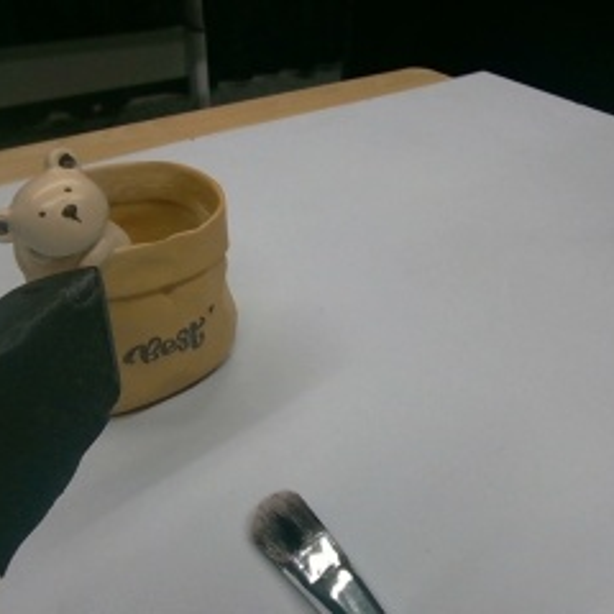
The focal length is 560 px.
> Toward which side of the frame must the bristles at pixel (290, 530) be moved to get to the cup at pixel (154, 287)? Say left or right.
left
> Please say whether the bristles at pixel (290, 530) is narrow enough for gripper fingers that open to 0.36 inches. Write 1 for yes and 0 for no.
0
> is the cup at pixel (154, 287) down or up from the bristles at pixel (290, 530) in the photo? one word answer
up
